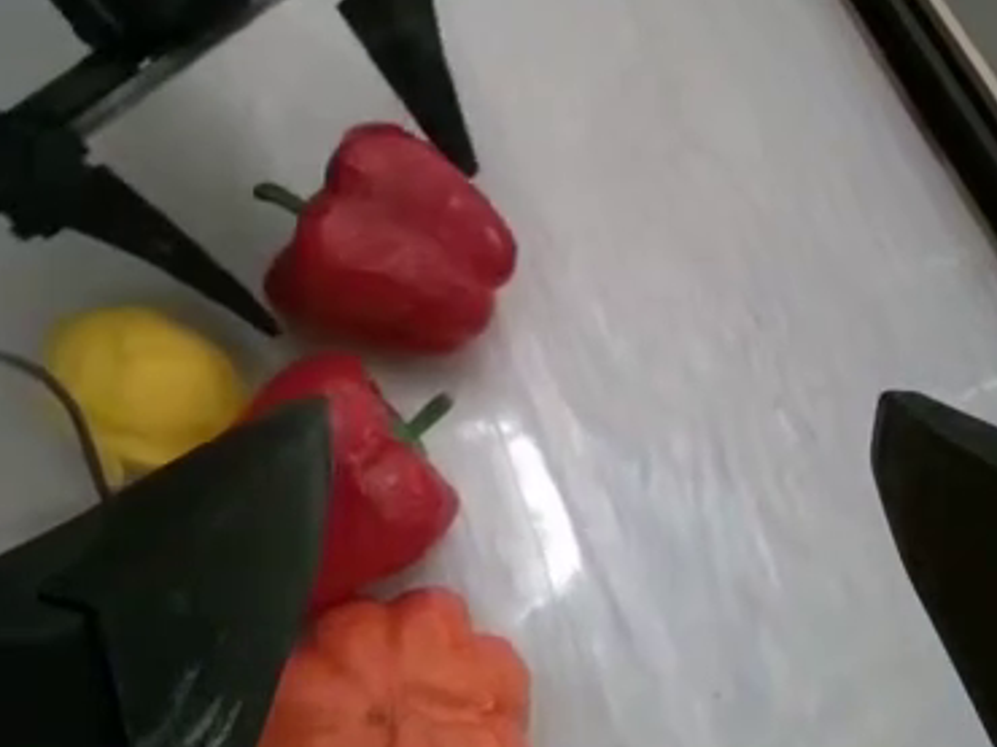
- Which direction, left or right as seen by the camera, moves the red pepper near (x=392, y=241) horizontally farther from the yellow fruit near (x=141, y=389)?
- right
- Wiping the photo from its left edge toward its right edge, which gets reached sooner, the red pepper near (x=392, y=241) or the yellow fruit near (x=141, y=389)?
- the yellow fruit
